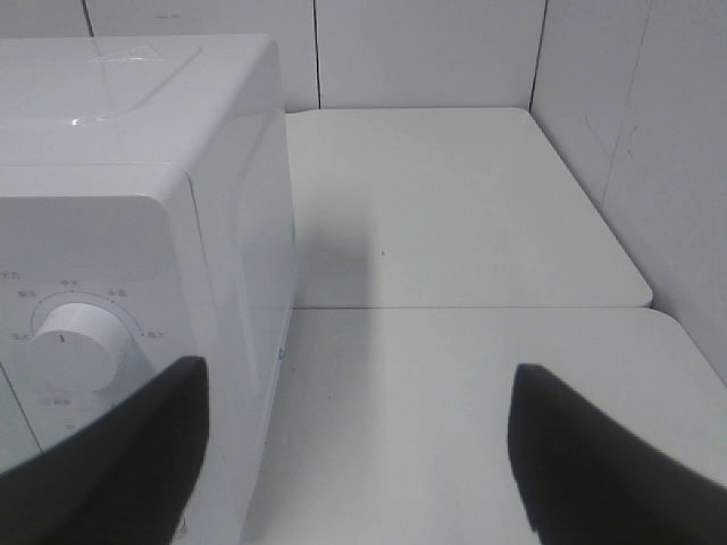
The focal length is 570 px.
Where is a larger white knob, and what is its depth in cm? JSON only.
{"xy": [80, 346], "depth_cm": 23.5}
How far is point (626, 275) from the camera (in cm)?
58.7
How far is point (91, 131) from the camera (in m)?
0.27
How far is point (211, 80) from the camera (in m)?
0.34
